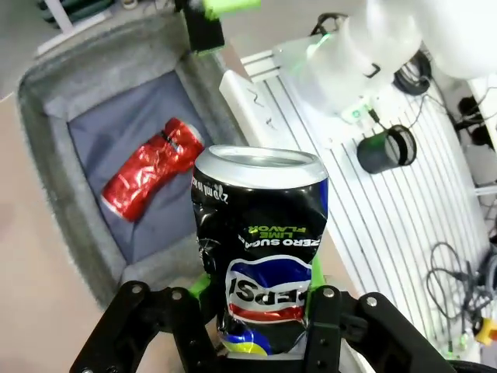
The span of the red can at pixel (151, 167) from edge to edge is 0.05 metres.
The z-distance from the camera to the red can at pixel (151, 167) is 0.29 metres.
